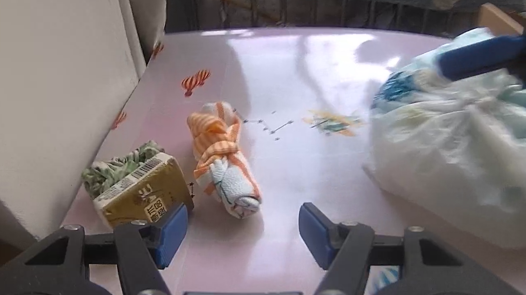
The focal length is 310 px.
If the orange-and-white rolled cloth at [225, 164] were picked up and set down at the large cream cushion at [14, 43], which way would it have moved across the image: left or right?
[1] left [2] right

[1] left

Horizontally in the image, is the gold tissue pack on the left or the right of the orange-and-white rolled cloth at [225, 164]?
[1] right [2] left

[2] left

For the tied white-and-blue plastic bag at [474, 145], the stationary target, which direction must the gold tissue pack be moved horizontally in the image?
[1] right [2] left

[1] right

